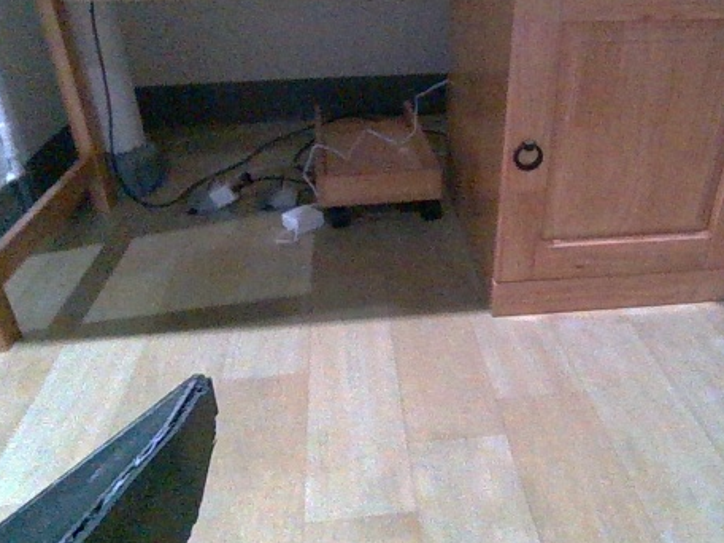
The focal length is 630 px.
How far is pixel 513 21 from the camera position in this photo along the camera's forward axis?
79.5 centimetres

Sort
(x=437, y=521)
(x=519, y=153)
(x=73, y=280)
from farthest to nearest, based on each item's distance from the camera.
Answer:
1. (x=73, y=280)
2. (x=519, y=153)
3. (x=437, y=521)

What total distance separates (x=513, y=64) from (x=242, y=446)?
24.10 inches

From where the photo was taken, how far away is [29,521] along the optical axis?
7.3 centimetres

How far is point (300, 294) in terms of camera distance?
1113 mm

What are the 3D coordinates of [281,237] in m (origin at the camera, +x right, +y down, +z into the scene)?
(-0.159, -0.069, 1.294)

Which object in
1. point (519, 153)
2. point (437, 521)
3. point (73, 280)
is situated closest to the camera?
point (437, 521)

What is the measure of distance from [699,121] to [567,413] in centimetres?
46.2

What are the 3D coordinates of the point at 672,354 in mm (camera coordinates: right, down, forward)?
(464, 125, 910)

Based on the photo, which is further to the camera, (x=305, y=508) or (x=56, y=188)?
(x=56, y=188)

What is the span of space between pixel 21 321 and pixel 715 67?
3.763 ft

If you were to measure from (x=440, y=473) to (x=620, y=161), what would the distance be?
51.6 cm

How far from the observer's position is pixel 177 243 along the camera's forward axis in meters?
1.301

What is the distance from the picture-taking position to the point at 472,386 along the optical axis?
889 mm

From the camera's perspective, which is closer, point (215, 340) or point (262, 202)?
point (215, 340)

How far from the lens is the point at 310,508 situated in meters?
0.736

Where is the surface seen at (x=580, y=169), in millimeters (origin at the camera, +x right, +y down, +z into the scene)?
(322, -151, 906)

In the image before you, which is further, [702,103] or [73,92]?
[73,92]

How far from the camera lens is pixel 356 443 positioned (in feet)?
2.674

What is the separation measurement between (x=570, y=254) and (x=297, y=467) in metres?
0.522

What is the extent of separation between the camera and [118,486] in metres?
0.077

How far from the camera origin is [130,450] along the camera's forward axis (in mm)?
83

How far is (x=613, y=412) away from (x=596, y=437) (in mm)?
54
